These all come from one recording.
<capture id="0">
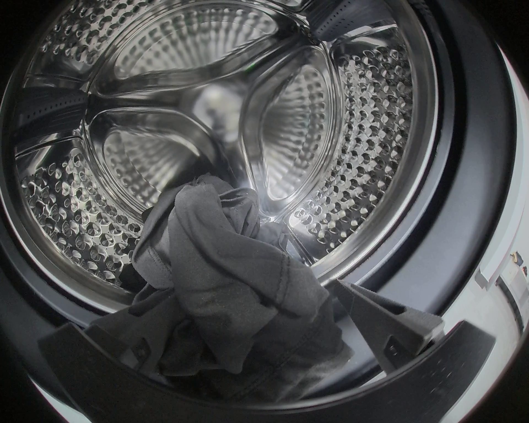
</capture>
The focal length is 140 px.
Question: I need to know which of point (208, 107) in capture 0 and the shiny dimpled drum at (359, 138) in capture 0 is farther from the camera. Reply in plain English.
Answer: That would be the shiny dimpled drum at (359, 138) in capture 0.

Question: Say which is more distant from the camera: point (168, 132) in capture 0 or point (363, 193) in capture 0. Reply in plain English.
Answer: My answer is point (363, 193) in capture 0.

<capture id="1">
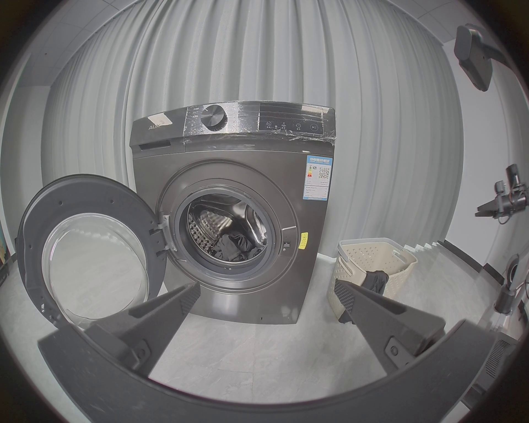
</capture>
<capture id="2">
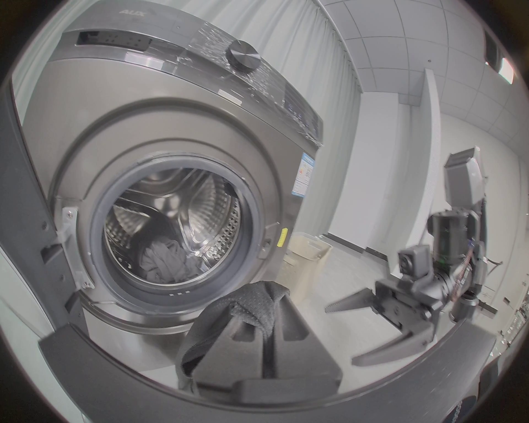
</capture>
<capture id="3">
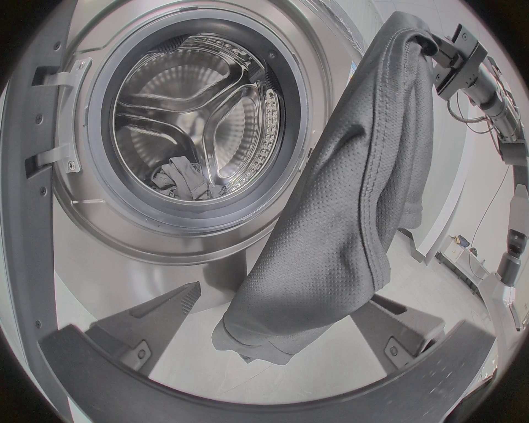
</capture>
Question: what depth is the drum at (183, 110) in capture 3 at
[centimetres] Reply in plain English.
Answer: Around 31.6 centimetres.

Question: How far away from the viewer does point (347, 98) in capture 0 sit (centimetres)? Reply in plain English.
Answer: Estimated at 21.7 centimetres.

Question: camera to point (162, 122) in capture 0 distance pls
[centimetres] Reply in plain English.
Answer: It's 17.5 centimetres away.

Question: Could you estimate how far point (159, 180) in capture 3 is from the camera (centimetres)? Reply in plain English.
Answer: Estimated at 25.7 centimetres.

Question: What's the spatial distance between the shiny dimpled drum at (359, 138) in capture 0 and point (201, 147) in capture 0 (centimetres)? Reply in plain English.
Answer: The distance is about 28.5 centimetres.

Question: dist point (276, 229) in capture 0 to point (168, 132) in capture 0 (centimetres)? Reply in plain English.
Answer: Roughly 23.6 centimetres.

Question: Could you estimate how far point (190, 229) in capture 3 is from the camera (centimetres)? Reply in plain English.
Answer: 20.7 centimetres, roughly.

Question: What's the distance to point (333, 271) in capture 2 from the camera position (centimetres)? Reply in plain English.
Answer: About 126.7 centimetres from the camera.

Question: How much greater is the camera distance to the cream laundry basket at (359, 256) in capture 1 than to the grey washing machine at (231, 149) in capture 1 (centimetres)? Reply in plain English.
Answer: The cream laundry basket at (359, 256) in capture 1 is farther by 35.8 centimetres.

